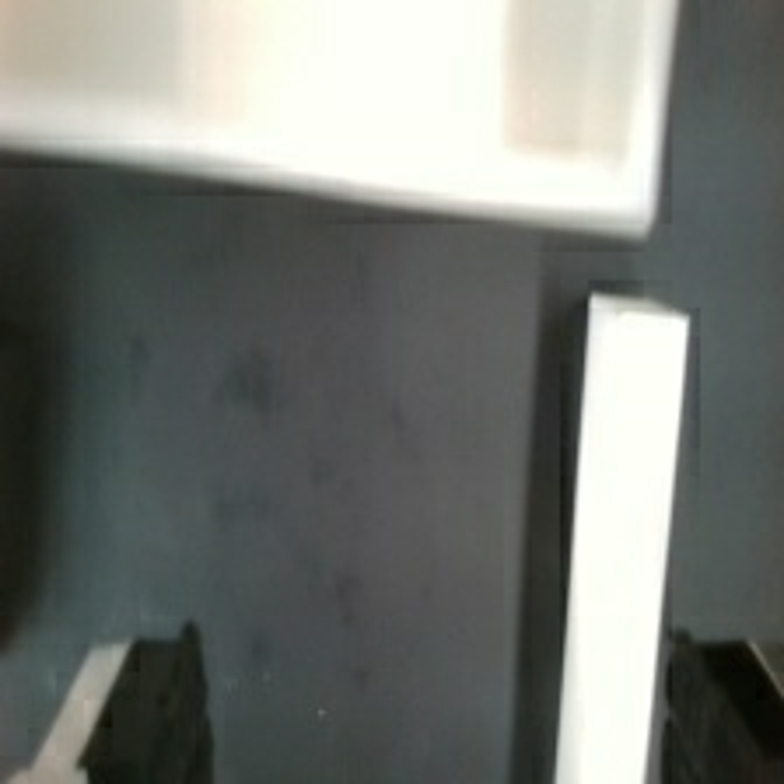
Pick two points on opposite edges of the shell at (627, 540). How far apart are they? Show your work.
Physical size ≈ 3.5 cm
Edges: (570, 536), (671, 544)
Size in the image = sqrt((671 - 570)^2 + (544 - 536)^2) = 101 px
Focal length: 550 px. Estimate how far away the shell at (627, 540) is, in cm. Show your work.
Depth = focal length * physical size / size in the image = 550 * 3.5 / 101 = 19.1 cm
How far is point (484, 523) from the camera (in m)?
0.21
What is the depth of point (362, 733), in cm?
22.3
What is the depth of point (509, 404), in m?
0.21
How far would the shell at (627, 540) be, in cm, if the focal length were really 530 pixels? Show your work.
Depth = focal length * physical size / size in the image = 530 * 3.5 / 101 = 18.4 cm
